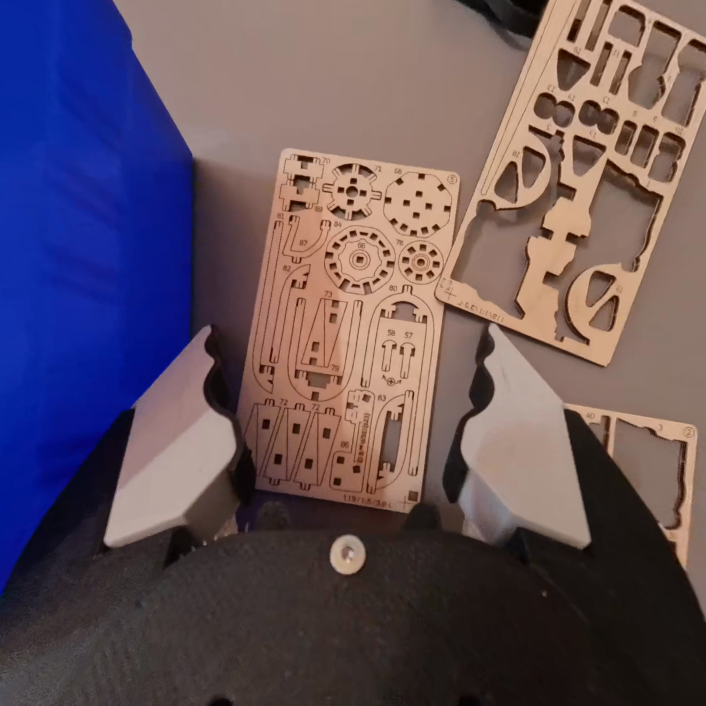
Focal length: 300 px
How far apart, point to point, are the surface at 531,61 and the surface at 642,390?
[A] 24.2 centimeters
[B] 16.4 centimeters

[B]

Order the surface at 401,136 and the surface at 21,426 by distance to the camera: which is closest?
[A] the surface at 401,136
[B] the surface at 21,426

[B]

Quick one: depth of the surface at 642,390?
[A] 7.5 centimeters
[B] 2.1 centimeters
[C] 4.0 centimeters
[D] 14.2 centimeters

[D]

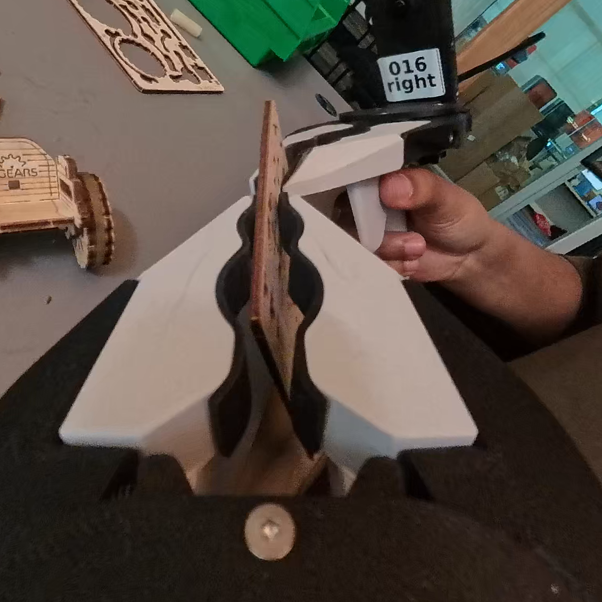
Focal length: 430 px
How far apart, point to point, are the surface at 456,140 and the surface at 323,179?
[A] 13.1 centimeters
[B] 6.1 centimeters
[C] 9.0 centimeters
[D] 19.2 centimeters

[C]

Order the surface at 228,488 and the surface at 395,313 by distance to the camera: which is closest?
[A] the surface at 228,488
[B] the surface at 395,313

[B]

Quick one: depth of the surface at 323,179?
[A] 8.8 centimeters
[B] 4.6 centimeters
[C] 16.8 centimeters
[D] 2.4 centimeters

[C]

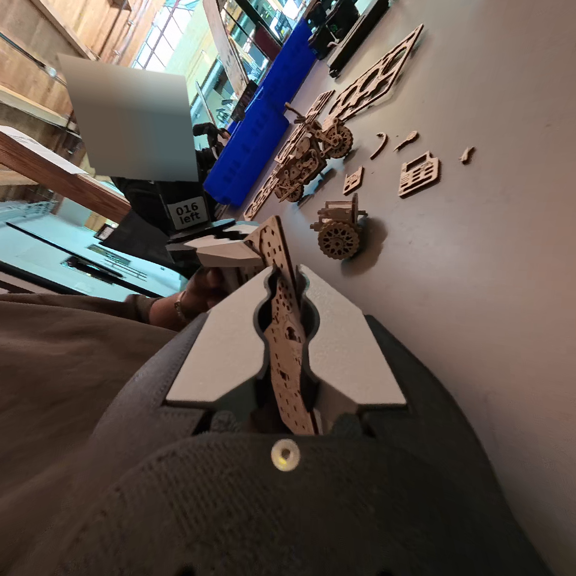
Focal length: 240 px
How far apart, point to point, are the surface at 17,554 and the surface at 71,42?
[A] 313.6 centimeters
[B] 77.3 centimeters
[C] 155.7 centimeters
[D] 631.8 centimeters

[D]

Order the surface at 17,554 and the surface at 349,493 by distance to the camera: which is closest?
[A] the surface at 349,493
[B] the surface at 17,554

[A]

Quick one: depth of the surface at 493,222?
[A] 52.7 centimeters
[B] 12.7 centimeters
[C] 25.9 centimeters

[B]

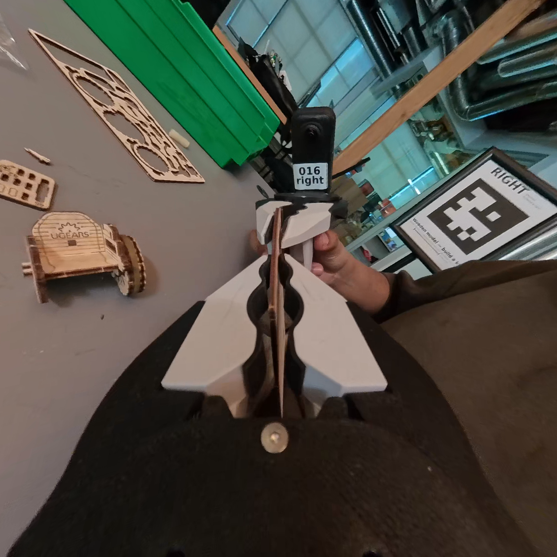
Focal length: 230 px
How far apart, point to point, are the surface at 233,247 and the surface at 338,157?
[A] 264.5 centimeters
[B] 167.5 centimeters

[A]

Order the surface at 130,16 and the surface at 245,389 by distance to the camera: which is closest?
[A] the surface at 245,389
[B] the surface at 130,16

[A]

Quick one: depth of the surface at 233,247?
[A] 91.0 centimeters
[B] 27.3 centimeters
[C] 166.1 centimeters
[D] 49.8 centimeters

[B]

